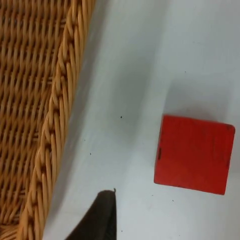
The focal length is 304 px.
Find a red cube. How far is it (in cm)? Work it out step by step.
Position in the image: (194, 153)
Endpoints: (157, 148), (230, 160)
Size in pixels = √((230 - 157)² + (160 - 148)²) = 74 px
Physical size ≈ 4.9 cm
Depth = focal length · physical size / size in pixels = 304 · 4.9 / 74 = 20.1 cm
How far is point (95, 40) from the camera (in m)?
0.262
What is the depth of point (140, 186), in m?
0.265
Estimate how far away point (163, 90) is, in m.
0.258
